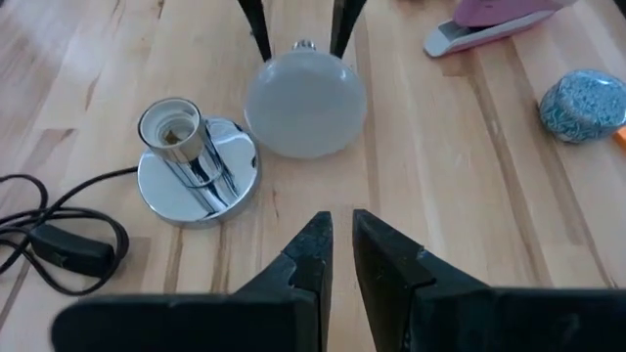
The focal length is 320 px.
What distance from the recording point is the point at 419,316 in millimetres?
58

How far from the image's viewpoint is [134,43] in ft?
1.111

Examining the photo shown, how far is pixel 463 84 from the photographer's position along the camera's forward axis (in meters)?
0.311

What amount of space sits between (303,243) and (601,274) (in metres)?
0.261

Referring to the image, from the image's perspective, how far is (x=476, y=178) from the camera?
0.872 ft

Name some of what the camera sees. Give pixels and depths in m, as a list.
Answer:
- frosted white lightbulb [305,102]: 0.235 m

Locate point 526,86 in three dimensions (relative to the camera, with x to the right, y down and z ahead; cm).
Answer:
(21.2, -9.1, 31.0)

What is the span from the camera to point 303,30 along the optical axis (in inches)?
13.63

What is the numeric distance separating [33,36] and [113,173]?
0.727ft

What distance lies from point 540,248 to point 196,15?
1.309 ft

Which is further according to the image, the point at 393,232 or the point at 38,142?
the point at 38,142

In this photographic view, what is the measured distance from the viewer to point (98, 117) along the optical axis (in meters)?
0.294

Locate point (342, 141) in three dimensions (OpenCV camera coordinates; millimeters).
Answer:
(27, -31, 258)

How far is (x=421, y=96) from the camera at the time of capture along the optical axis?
0.305 metres

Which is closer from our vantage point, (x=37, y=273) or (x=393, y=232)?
(x=393, y=232)

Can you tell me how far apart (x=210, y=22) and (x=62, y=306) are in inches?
11.79

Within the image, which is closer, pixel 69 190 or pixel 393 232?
pixel 393 232

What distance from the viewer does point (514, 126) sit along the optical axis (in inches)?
11.38
